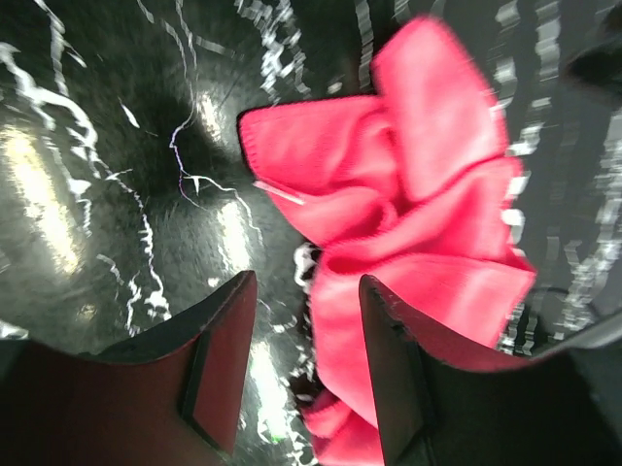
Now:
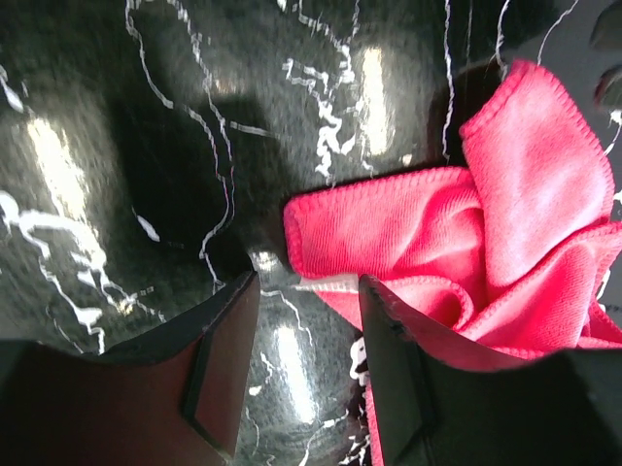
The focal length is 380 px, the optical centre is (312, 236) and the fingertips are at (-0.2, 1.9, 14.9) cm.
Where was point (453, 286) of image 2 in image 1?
[379, 198]
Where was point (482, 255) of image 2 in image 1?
[398, 170]
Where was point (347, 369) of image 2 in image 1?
[293, 274]
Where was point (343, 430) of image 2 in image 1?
[291, 338]
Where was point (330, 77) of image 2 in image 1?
[274, 9]
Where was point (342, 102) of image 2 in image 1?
[283, 32]
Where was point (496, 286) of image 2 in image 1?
[413, 199]
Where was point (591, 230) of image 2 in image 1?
[489, 162]
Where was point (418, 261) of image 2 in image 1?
[349, 173]
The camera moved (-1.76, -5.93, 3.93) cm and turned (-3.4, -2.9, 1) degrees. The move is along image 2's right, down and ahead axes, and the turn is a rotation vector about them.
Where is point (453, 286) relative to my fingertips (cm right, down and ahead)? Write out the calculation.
Same point in image 1: (379, 198)
Lens distortion: small
With the camera's turn undone = (379, 198) rotated by (3.4, 2.9, -1) degrees = (399, 173)
Shift in y = 173 - 286 = -113 px
Pixels from centre = 173 - 236 = -63 px
Depth = (focal length * move down - pixels from centre * move ahead) / shift = (380 * (-5.93) - (-63) * 3.93) / (-113) = (-2253.4 - (-247.59)) / (-113) = -2005.81 / (-113) = 17.8 cm
Right of the camera = (x - centre x) * depth / focal length = (453 - 312) * 17.8 / 380 = 6.6 cm
Down from the camera = (y - centre y) * depth / focal length = (286 - 236) * 17.8 / 380 = 2.3 cm
From the fingertips = (right, down, depth) - fingertips = (6.6, 2.3, 17.8) - (-0.2, 1.9, 14.9) = (6.8, 0.4, 2.9) cm
Between the fingers? no
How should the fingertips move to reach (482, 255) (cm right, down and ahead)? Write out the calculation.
Same point in image 1: (398, 170)
Lens distortion: small
With the camera's turn undone = (398, 170) rotated by (3.4, 2.9, -1) degrees = (418, 144)
Shift in y = 144 - 255 = -111 px
Pixels from centre = 144 - 236 = -92 px
Depth = (focal length * move down - pixels from centre * move ahead) / shift = (380 * (-5.93) - (-92) * 3.93) / (-111) = (-2253.4 - (-361.56)) / (-111) = -1891.84 / (-111) = 17.0 cm
Right of the camera = (x - centre x) * depth / focal length = (482 - 312) * 17.0 / 380 = 7.6 cm
Down from the camera = (y - centre y) * depth / focal length = (255 - 236) * 17.0 / 380 = 0.8 cm
From the fingertips = (right, down, depth) - fingertips = (7.6, 0.8, 17.0) - (-0.2, 1.9, 14.9) = (7.8, -1.1, 2.1) cm
Between the fingers? no
